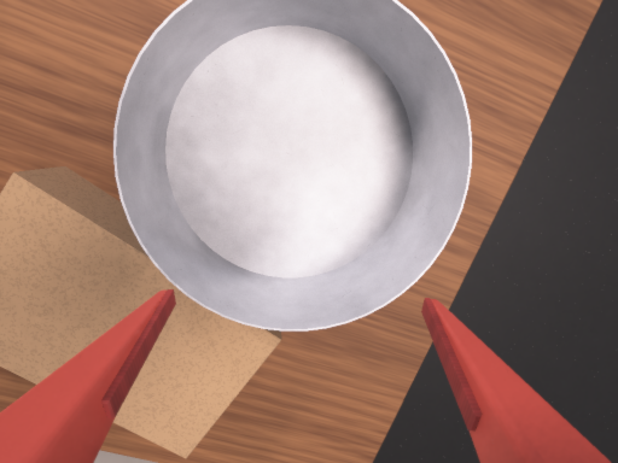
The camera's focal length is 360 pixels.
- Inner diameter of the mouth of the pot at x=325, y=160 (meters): 0.19
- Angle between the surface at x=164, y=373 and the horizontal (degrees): 0
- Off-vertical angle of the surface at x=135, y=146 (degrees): 1
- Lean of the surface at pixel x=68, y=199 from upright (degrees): 1
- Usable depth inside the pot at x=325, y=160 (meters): 0.08
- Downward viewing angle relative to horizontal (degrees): 75
